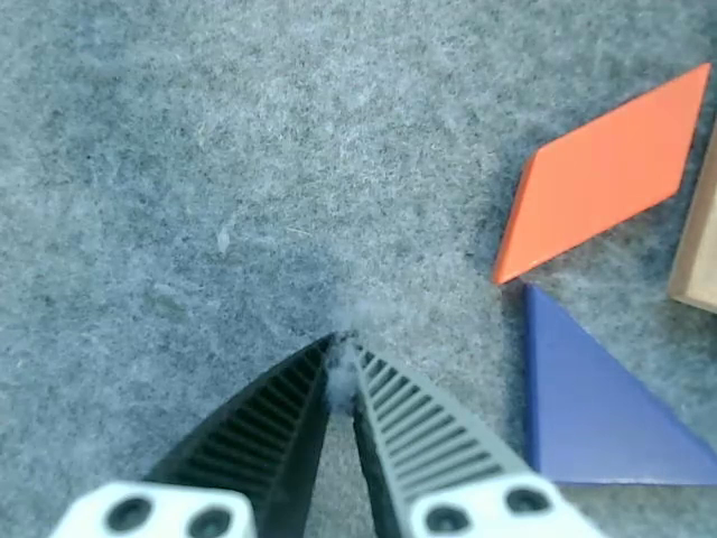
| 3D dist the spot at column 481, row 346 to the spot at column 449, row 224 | 3 cm |
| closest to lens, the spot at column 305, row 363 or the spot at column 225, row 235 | the spot at column 305, row 363 |
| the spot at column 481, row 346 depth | 13 cm |
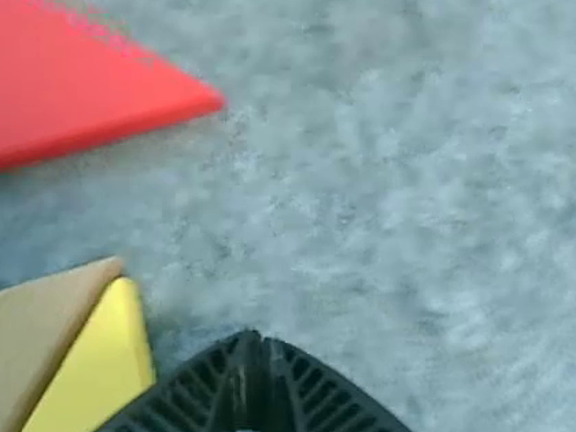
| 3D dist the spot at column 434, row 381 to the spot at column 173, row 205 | 7 cm |
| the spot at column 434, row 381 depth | 13 cm |
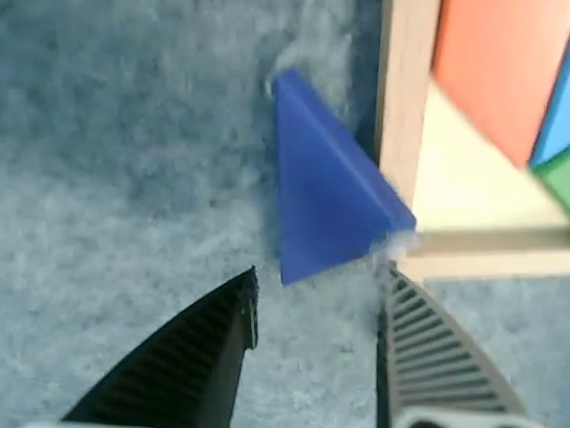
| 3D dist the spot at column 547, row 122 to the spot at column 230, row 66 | 7 cm |
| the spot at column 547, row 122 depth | 11 cm |
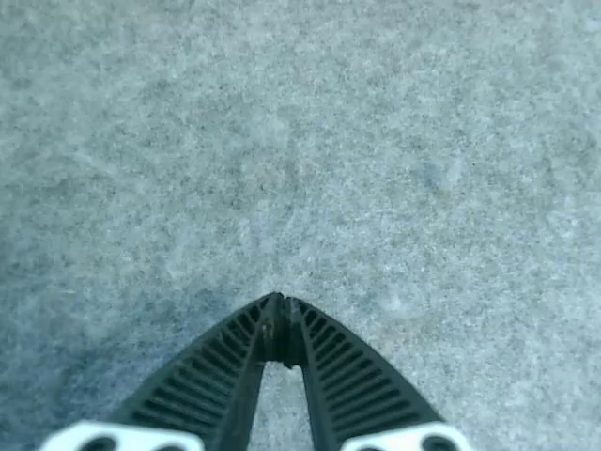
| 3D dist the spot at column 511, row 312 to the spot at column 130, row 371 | 14 cm |
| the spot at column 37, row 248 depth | 15 cm |
